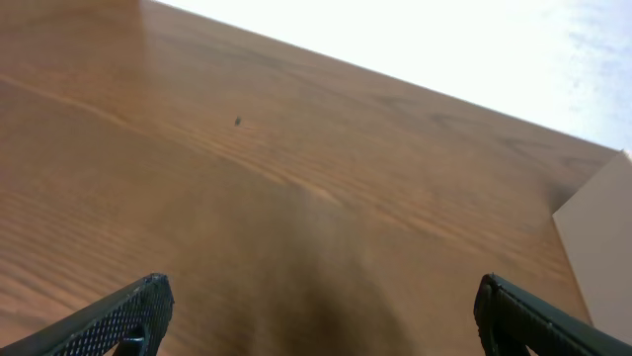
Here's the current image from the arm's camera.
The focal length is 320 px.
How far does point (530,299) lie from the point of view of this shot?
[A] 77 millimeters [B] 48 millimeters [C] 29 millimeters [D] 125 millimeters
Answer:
[A]
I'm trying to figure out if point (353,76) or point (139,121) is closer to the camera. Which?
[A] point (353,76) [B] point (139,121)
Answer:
[B]
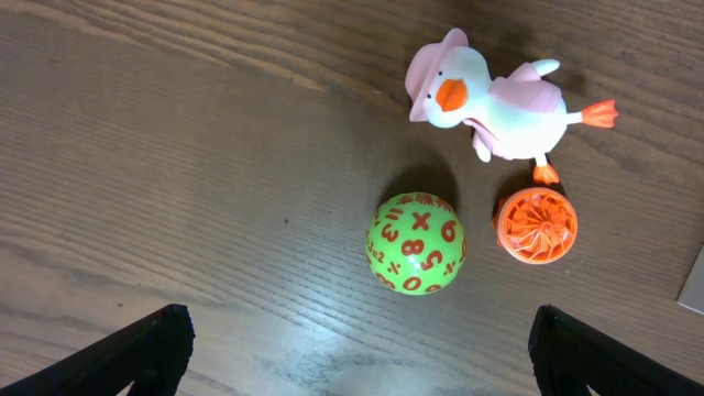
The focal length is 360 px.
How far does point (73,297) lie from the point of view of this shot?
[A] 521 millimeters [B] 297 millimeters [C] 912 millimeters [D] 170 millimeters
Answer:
[B]
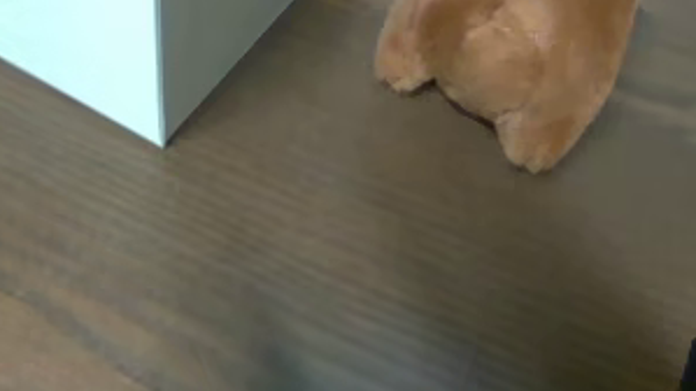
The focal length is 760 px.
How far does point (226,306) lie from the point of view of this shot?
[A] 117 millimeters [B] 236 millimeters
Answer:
[B]
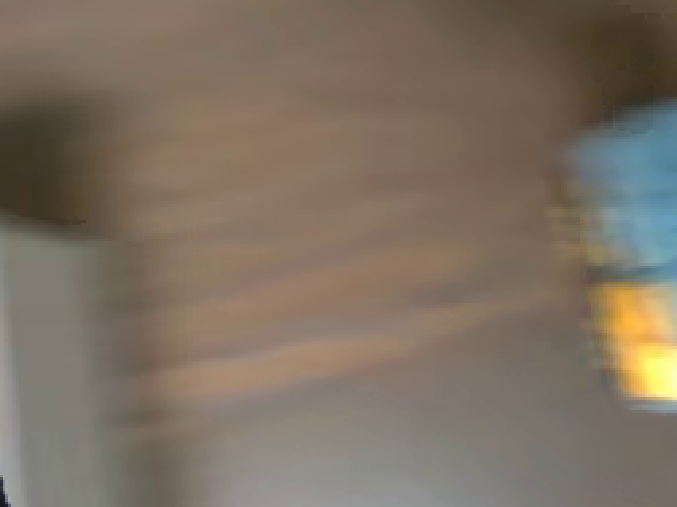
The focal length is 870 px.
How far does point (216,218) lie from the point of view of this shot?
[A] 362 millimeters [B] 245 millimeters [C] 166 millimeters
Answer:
[A]
